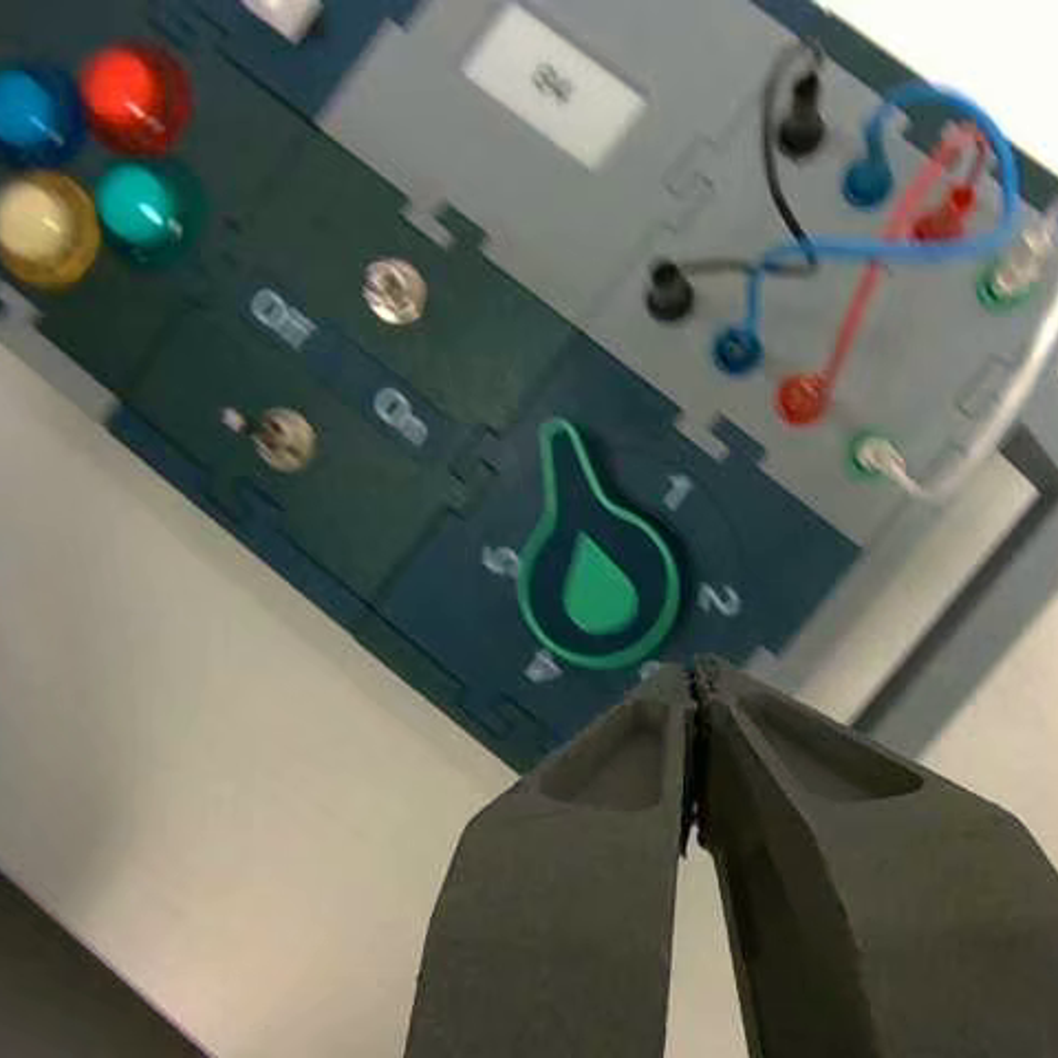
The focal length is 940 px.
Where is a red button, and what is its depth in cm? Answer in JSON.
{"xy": [137, 98], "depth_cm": 26.5}
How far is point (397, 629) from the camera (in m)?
0.269
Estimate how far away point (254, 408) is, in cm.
27.3
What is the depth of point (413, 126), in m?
0.266
